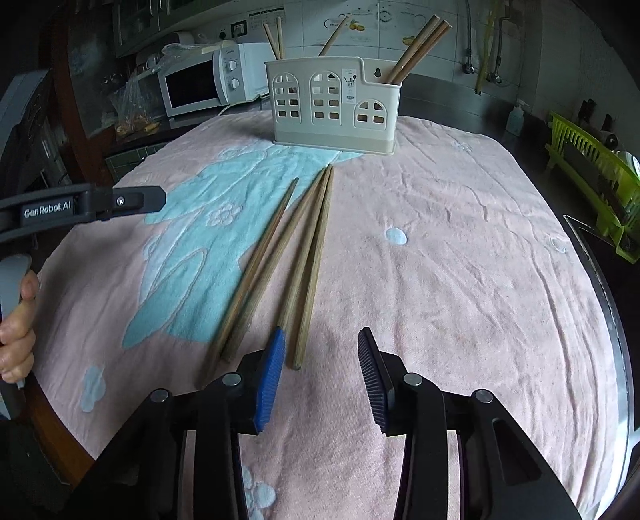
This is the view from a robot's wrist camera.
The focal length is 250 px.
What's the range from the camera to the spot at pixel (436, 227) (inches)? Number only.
8.4

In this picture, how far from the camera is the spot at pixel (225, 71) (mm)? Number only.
602

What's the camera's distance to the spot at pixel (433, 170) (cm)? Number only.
29.1

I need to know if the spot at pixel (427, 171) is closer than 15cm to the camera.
No.

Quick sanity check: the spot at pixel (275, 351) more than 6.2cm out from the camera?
Yes.

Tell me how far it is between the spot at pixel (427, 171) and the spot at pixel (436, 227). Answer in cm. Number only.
12.5

